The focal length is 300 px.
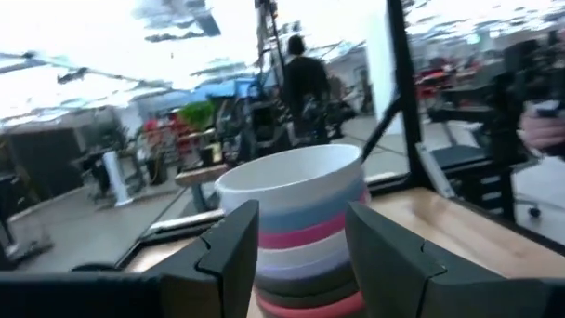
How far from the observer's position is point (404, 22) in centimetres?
70.0

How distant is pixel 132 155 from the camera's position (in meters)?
5.732

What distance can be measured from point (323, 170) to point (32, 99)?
243.81 inches

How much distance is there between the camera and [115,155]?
5.576 m

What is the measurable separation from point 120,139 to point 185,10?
102.62 inches

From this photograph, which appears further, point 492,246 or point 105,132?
point 105,132

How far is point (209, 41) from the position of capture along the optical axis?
524.7 centimetres

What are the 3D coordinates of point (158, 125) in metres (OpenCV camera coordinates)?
(-2.316, -0.614, 5.593)

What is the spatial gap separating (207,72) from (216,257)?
569.7 centimetres

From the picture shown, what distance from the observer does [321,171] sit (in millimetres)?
364

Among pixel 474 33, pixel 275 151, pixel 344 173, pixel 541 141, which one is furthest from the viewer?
pixel 474 33

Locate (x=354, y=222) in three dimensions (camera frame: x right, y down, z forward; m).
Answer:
(0.023, 0.020, 0.094)

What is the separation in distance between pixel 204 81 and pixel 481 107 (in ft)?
16.829

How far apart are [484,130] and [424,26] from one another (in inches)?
191.14

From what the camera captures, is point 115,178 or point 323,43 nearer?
point 323,43

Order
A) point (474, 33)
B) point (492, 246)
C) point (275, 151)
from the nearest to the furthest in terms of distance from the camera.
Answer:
point (492, 246) → point (275, 151) → point (474, 33)

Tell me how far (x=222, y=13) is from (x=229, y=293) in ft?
18.704

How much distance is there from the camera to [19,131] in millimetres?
4752

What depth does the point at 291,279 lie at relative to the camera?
26.6 centimetres

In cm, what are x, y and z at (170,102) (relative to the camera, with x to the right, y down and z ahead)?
(-205.3, -102.8, 549.9)

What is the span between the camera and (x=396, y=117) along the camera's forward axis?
2.539ft

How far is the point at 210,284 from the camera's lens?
57 mm

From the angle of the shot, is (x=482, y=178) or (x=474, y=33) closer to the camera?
(x=482, y=178)
